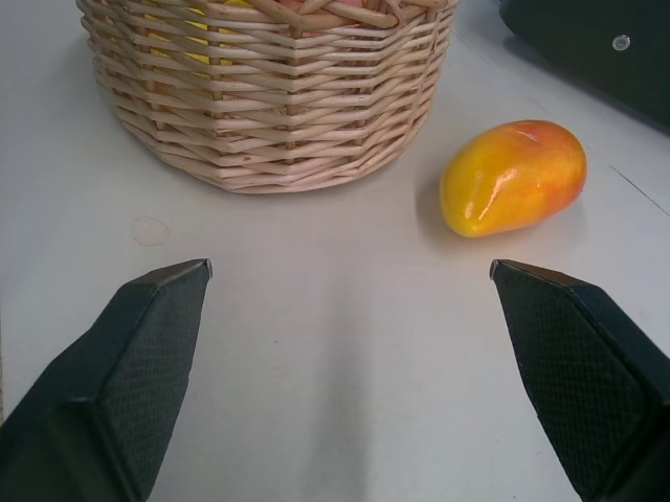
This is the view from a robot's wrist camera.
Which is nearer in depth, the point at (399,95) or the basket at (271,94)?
the basket at (271,94)
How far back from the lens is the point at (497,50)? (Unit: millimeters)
416 millimeters
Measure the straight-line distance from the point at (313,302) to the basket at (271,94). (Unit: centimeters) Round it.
9 centimeters
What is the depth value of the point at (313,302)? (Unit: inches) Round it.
7 inches
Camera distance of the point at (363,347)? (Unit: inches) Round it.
7 inches
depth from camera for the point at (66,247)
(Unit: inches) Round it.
7 inches
